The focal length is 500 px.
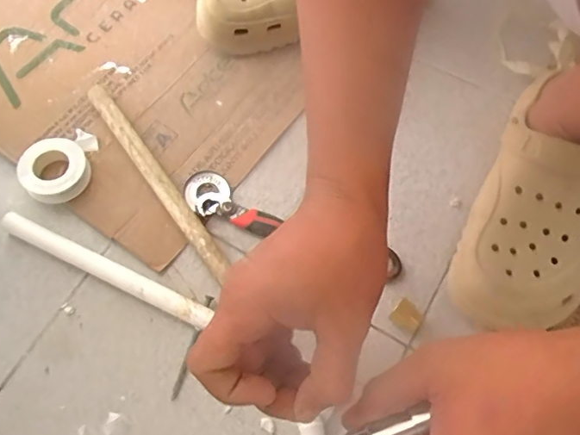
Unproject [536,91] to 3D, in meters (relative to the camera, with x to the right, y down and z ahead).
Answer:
(0.253, -0.129, 0.526)

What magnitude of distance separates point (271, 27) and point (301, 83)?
2.65 inches

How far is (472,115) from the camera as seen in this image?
571 millimetres

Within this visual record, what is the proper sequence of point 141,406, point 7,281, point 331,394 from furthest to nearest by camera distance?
point 7,281 → point 141,406 → point 331,394

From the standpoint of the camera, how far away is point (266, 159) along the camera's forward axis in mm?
541

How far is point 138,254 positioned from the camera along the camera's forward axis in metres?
0.49

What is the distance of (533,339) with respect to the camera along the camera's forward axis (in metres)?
0.25

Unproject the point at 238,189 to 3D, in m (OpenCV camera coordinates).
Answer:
(-0.054, -0.030, 0.527)

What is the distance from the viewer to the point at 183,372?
0.45m

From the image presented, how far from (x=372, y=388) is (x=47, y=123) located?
455 millimetres

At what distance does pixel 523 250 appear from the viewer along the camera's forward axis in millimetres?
441

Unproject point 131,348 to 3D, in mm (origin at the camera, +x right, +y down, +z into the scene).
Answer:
(-146, 121, 460)

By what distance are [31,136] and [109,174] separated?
100 mm

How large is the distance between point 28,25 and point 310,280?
545 mm

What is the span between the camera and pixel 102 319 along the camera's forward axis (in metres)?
0.47

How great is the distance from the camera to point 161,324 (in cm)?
47.1

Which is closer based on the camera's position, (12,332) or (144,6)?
(12,332)

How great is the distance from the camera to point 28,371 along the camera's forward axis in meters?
0.46

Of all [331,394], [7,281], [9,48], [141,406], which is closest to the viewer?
[331,394]

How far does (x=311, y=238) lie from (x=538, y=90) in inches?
15.05

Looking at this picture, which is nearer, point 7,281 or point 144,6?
point 7,281

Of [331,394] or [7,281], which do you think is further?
[7,281]

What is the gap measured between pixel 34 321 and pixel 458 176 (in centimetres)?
44.7
